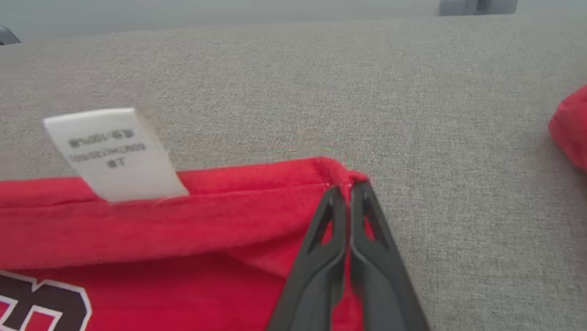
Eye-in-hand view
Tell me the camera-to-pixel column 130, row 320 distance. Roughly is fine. 18 cm
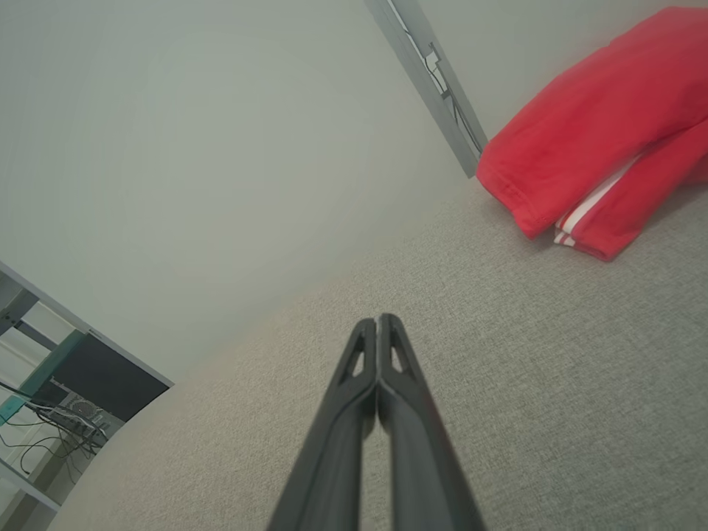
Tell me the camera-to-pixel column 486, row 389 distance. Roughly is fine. 21 cm
